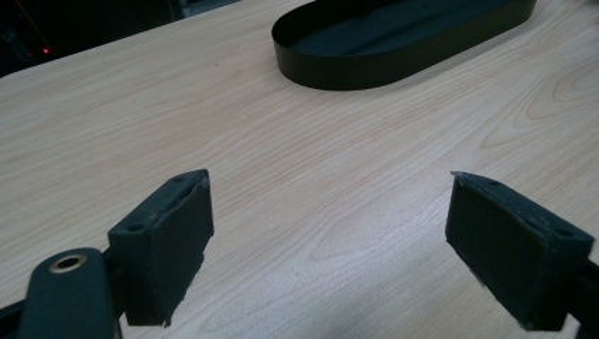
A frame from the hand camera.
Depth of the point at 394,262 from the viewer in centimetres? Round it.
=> Around 15 cm
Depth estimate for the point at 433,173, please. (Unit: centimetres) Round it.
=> Around 18 cm
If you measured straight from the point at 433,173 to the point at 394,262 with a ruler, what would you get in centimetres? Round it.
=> Around 6 cm
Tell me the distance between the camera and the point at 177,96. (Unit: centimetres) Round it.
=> Around 29 cm
